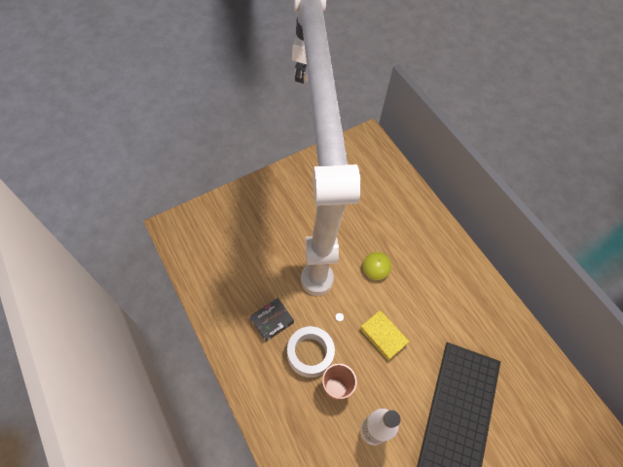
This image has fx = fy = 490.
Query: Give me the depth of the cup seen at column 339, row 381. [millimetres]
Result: 1160 millimetres
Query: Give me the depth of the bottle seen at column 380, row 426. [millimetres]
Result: 958 millimetres
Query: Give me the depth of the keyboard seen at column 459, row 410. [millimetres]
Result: 1133 millimetres
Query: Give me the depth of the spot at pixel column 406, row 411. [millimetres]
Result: 1142 millimetres
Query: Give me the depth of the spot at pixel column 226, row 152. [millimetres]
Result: 2306 millimetres
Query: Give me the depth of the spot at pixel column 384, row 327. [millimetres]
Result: 1196 millimetres
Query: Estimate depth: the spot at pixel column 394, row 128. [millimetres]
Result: 1535 millimetres
